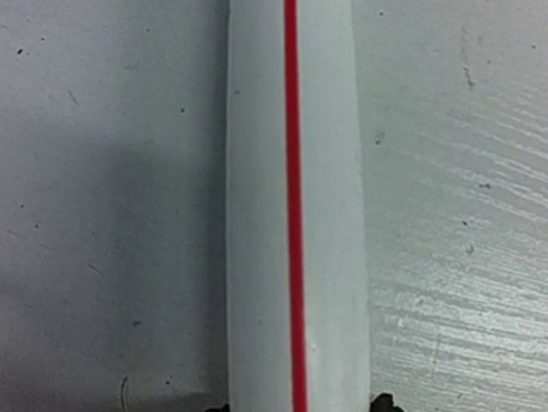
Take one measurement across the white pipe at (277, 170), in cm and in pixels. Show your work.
True size ≈ 2.7 cm
Opposite edges: (228, 172), (360, 168)
Size in pixels = √((360 - 228)² + (172 - 168)²) = 132 px
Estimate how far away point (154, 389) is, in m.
0.098
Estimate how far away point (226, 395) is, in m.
0.098
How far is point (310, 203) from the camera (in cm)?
9.6
